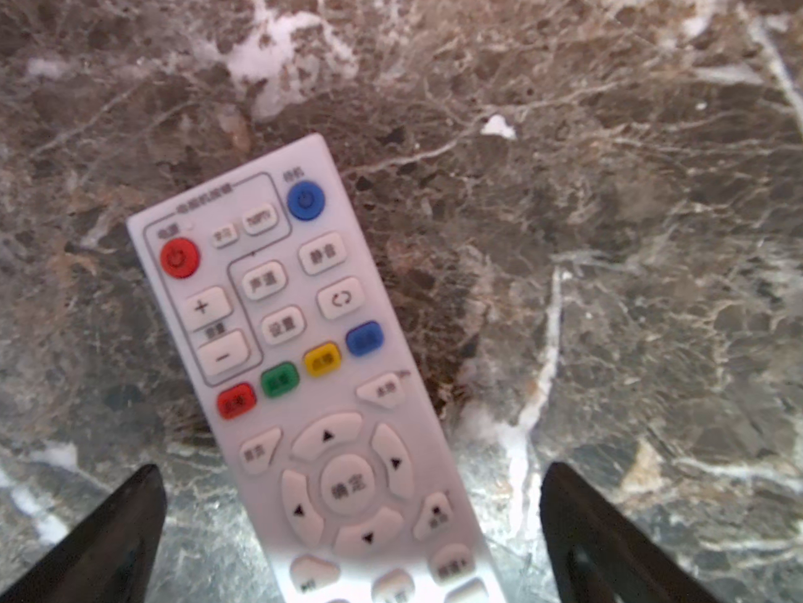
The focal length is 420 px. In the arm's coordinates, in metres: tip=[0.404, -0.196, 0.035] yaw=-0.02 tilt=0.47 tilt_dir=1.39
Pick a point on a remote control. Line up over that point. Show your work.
Remote control: at (307, 352)
Where the gripper would land: (344, 483)
Offset right in the picture: about -0.009 m
Offset up in the picture: about 0.028 m
Picture right, in the arm's axes = (cos(yaw), sin(yaw)) = (cos(-0.02), sin(-0.02)) = (1.000, -0.020)
Picture up, in the arm's axes = (-sin(yaw), cos(yaw)) = (0.020, 1.000)
Move = offset right * picture right + offset up * picture up = -0.009 * (1.000, -0.020) + 0.028 * (0.020, 1.000) = (-0.008, 0.028) m
Target = tip + move = (0.404, -0.196) + (-0.008, 0.028) = (0.396, -0.168) m
Length of the move = sqrt((-0.008)^2 + 0.028^2) = 0.029 m
Already lined up (within 0.02 m)? 0.029 >= 0.02, so no
